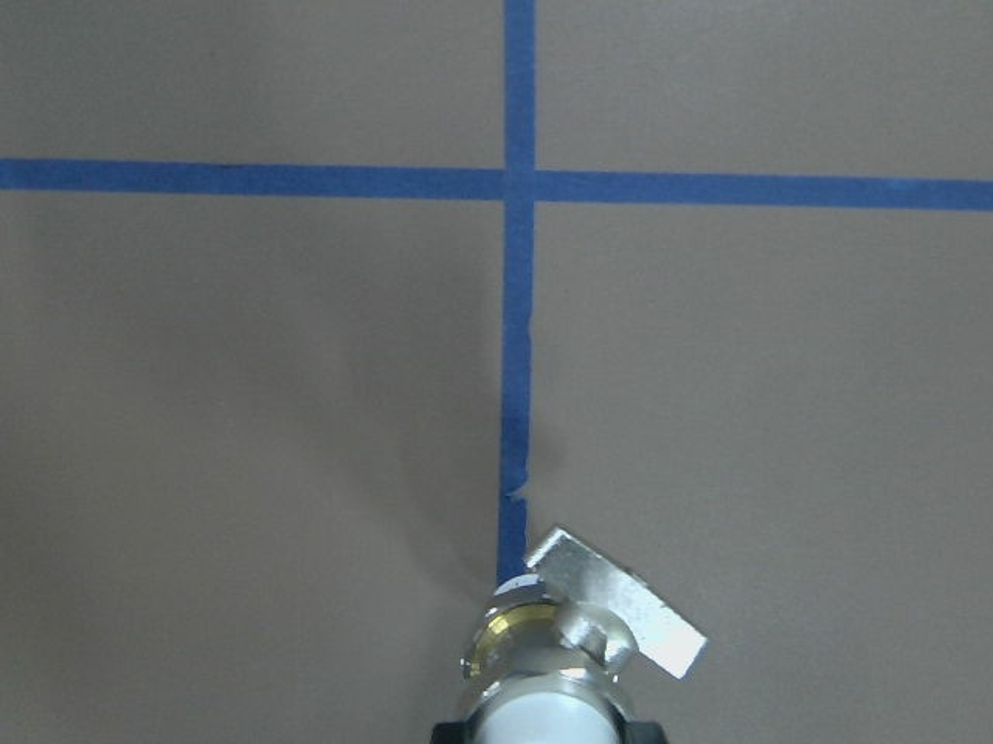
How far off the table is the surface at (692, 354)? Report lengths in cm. 0.0cm
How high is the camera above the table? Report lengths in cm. 24.1cm
